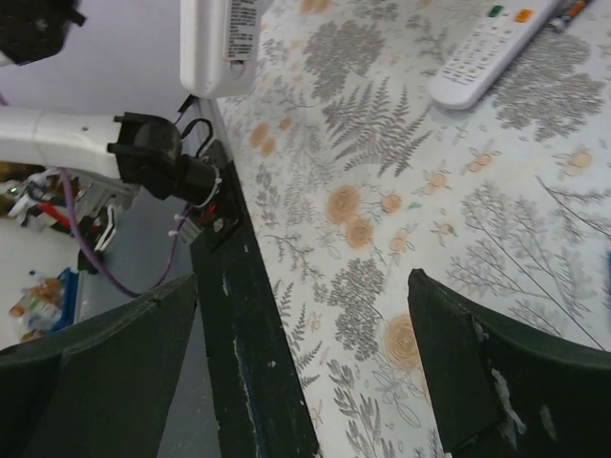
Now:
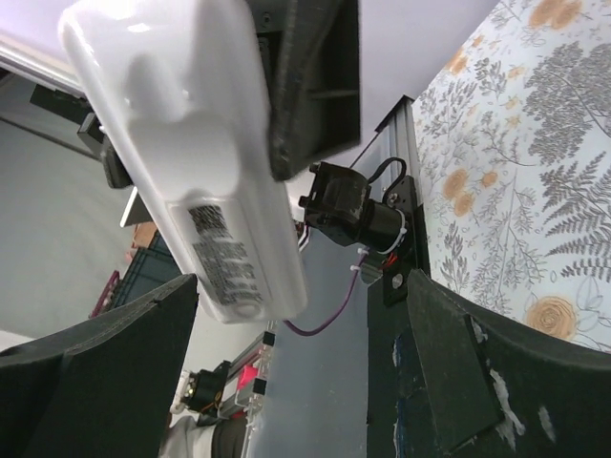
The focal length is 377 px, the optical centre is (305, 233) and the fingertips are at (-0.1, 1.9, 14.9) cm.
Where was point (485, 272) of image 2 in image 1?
[292, 189]
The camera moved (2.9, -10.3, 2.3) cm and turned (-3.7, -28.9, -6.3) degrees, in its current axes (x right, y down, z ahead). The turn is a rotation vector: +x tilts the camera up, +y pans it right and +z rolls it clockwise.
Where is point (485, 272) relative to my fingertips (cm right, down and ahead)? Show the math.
Match in image 1: (292, 189)
Lens distortion: small
Corrected for the turn = (292, 189) rotated by (3.7, 28.9, 6.3) degrees = (505, 167)
Parallax in y = 167 - 272 = -105 px
Pixels from centre = 167 - 233 = -66 px
Depth = (focal length * move down - pixels from centre * move ahead) / parallax = (377 * (-10.3) - (-66) * 2.3) / (-105) = (-3883.1 - (-151.8)) / (-105) = -3731.3 / (-105) = 35.5 cm
Right of the camera: about 17.1 cm
Down from the camera: about 3.7 cm
From the fingertips = (right, down, depth) - fingertips = (17.1, 3.7, 35.5) - (-0.1, 1.9, 14.9) = (17.2, 1.8, 20.6) cm
If I closed now, would that point be between the fingertips? no
